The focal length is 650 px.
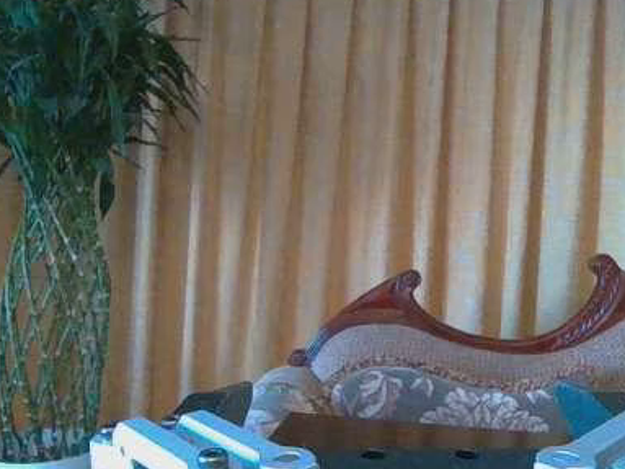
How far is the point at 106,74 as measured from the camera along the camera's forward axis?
182.3cm

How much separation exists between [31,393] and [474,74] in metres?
1.82

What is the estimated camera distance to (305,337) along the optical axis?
2443 mm

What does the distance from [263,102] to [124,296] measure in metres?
0.92

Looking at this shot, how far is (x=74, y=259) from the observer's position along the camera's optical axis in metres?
1.87

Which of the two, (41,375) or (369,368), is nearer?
(369,368)

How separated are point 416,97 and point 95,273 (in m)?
1.28

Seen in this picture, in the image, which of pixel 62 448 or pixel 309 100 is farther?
pixel 309 100

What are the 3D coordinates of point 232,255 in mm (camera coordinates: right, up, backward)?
(-301, -81, -2509)

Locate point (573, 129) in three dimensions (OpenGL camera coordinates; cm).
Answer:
(95.5, 38.3, -227.9)

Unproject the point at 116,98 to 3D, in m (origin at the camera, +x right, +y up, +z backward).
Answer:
(-0.524, 0.365, -1.794)

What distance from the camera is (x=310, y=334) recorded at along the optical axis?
2447 millimetres

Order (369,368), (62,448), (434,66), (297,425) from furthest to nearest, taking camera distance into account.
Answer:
(434,66) > (62,448) > (369,368) > (297,425)

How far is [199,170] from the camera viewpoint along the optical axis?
252.6 centimetres

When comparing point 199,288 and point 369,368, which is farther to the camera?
point 199,288

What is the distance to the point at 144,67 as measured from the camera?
1889 millimetres

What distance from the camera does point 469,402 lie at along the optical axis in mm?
1598

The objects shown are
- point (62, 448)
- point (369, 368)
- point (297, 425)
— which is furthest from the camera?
point (62, 448)

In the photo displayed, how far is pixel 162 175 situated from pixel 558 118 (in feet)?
4.96

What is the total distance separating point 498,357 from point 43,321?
133.4 cm

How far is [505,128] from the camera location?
91.74 inches

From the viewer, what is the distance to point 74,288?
6.376 ft

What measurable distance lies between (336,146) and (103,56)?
35.89 inches
